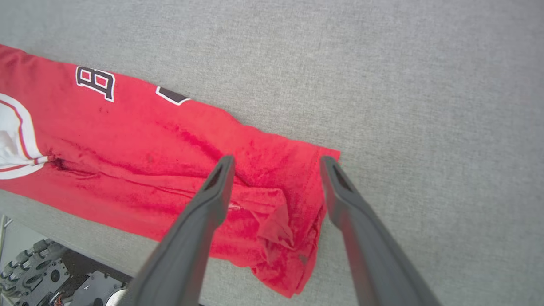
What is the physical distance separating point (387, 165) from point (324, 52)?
0.118 meters

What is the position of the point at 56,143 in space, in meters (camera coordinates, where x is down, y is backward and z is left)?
(-0.009, -0.217, 0.223)

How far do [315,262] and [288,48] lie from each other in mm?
191

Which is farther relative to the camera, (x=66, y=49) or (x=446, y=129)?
(x=66, y=49)

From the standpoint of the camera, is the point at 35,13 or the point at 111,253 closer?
the point at 111,253

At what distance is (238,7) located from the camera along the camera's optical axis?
227mm

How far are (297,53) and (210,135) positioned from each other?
113mm

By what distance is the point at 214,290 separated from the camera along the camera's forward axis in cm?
19.2

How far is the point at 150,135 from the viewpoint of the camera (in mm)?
206

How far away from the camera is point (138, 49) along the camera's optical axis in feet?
0.769

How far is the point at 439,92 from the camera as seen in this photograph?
0.603ft

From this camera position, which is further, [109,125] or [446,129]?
[109,125]

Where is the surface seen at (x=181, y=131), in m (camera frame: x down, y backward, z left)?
(-0.020, -0.199, 0.083)

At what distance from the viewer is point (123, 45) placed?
0.240 metres

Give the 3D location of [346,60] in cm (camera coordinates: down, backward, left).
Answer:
(-8.5, -19.8, -6.8)

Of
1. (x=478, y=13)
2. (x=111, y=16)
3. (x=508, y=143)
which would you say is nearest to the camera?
(x=508, y=143)

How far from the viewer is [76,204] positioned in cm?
21.0

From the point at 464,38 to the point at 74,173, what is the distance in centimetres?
39.9

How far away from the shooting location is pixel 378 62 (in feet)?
0.638

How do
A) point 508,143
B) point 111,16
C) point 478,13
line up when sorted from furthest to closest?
point 111,16
point 478,13
point 508,143

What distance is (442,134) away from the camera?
6.98 inches

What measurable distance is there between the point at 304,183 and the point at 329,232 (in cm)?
4.7

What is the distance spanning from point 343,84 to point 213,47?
0.445ft
